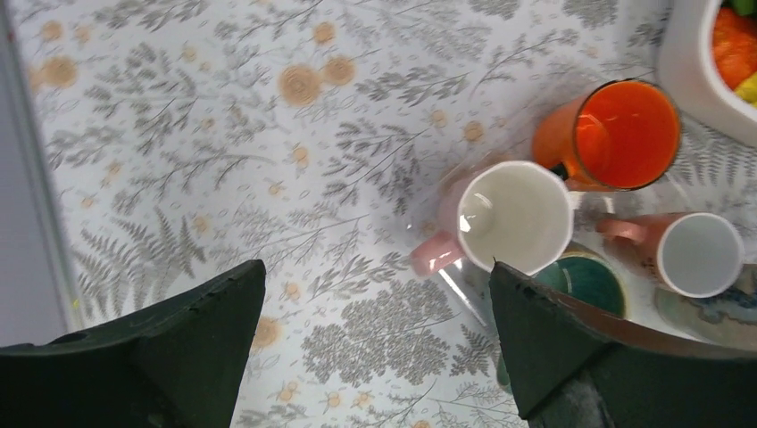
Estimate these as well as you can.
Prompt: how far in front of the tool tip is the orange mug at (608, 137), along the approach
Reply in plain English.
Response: Approx. 21.7 cm.

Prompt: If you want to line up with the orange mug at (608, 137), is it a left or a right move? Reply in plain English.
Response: Going by the photo, right.

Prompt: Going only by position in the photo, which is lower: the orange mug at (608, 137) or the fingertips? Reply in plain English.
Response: In the photo, the fingertips appear lower than the orange mug at (608, 137).

